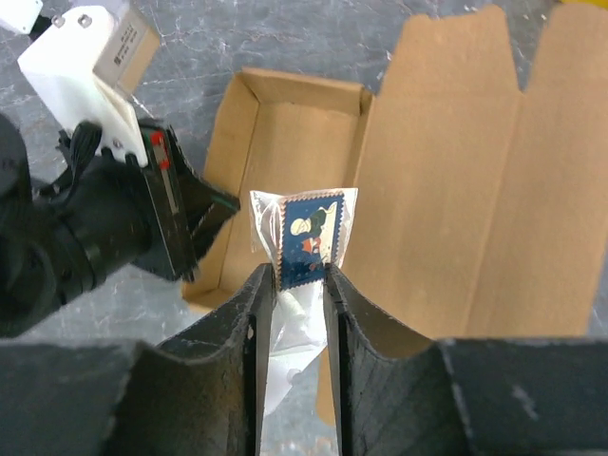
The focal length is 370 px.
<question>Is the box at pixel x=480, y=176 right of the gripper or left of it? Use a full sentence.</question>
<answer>To line up with the box at pixel x=480, y=176, the gripper must shift right.</answer>
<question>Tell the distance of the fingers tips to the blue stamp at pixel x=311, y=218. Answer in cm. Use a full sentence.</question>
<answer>The straight-line distance between the gripper tips and the blue stamp at pixel x=311, y=218 is 2.4 centimeters.</answer>
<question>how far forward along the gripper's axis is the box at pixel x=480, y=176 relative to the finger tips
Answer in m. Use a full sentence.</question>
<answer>The along-axis distance from the fingertips to the box at pixel x=480, y=176 works out to 0.143 meters.</answer>
